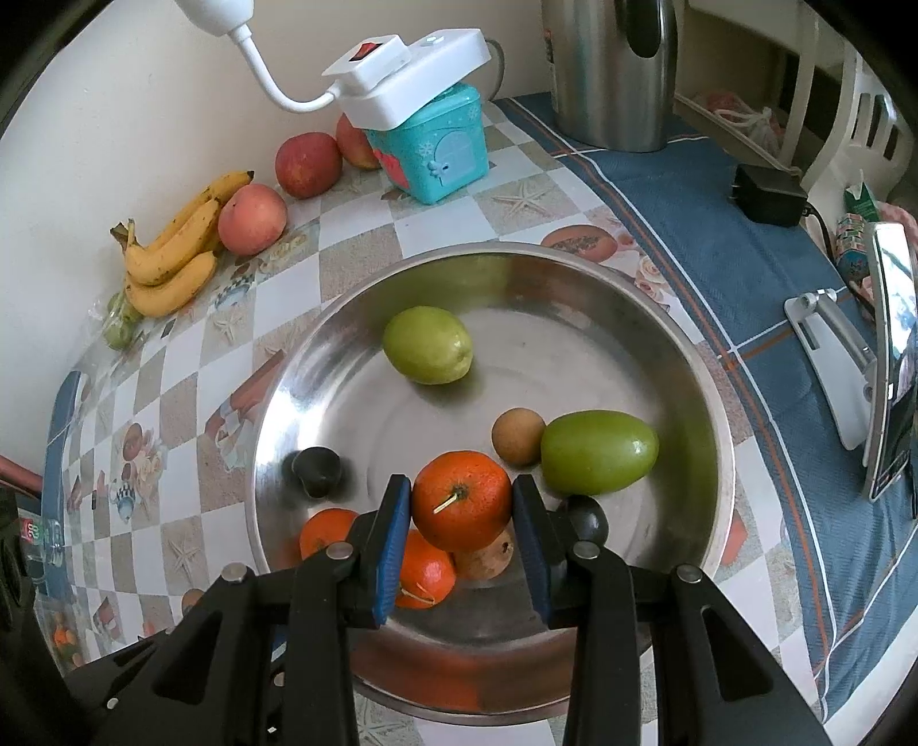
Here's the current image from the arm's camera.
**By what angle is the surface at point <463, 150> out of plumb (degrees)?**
2°

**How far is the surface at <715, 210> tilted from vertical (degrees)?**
90°

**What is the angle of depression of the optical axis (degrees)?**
62°

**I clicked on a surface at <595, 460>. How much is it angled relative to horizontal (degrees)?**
21°

